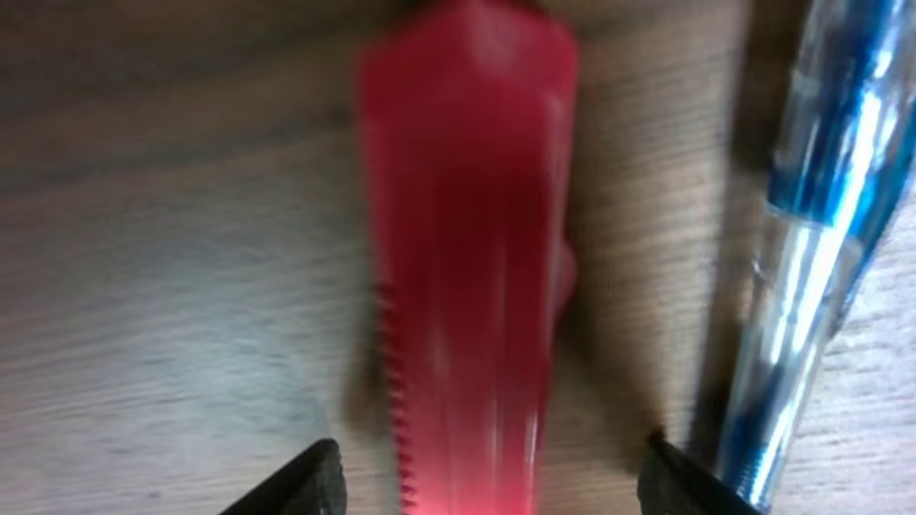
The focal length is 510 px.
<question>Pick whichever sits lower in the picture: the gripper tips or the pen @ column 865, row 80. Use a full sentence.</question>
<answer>The gripper tips are lower in the picture.</answer>
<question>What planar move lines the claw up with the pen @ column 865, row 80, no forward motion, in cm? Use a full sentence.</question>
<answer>Aligning the claw with the pen @ column 865, row 80 in the gripper's own frame takes 4 centimeters to the right and 7 centimeters up.</answer>
